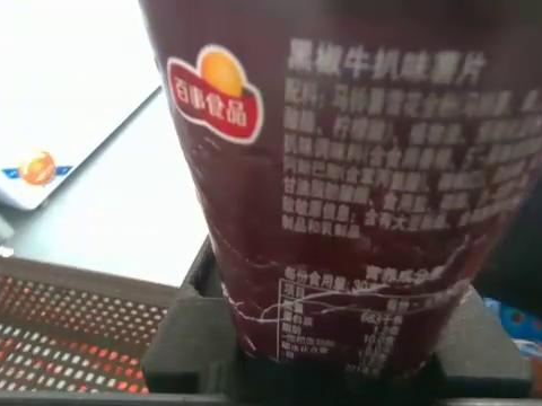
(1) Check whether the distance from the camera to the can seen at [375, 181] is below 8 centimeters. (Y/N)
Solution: Y
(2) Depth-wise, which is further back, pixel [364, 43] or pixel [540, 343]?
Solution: pixel [540, 343]
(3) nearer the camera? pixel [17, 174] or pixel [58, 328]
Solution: pixel [58, 328]
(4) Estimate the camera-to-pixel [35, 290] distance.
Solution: approximately 30.3 centimeters
